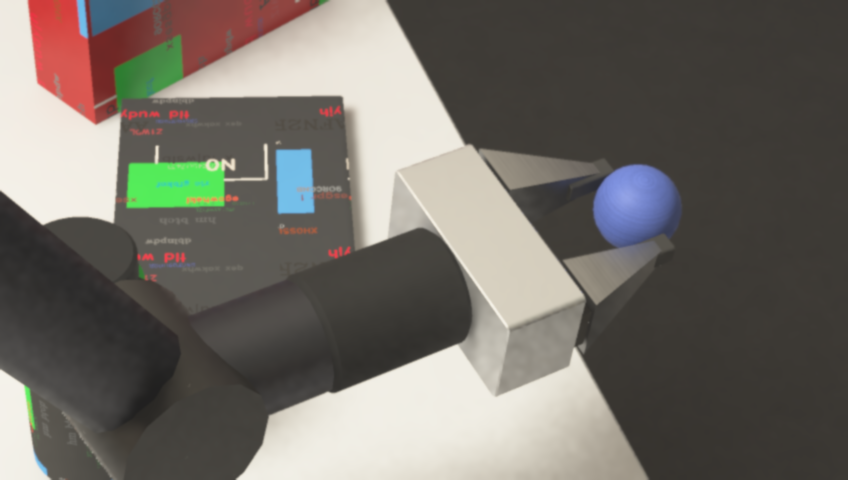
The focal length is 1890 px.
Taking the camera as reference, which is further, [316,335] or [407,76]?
[407,76]

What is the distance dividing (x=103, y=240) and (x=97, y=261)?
0.015 m

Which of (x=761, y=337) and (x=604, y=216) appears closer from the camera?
(x=604, y=216)

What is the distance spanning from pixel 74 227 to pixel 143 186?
214mm

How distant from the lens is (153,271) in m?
1.048

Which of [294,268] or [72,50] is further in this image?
[72,50]

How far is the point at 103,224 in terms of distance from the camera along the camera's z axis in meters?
0.893

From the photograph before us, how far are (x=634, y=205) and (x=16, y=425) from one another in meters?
0.352

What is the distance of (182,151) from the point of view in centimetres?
112.8

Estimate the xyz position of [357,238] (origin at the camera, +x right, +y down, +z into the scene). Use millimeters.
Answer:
(-39, -1, 1098)

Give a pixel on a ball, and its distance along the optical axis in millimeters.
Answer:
[636, 205], 841 millimeters

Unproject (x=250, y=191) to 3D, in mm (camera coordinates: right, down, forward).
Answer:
(-101, -28, 1103)

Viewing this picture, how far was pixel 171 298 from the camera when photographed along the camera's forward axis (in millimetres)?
784

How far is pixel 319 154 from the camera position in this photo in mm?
1132

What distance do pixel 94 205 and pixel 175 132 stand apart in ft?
0.229

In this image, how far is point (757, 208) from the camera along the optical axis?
2.469 metres

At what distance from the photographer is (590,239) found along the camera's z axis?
241.0 cm

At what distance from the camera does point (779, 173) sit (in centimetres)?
252.6
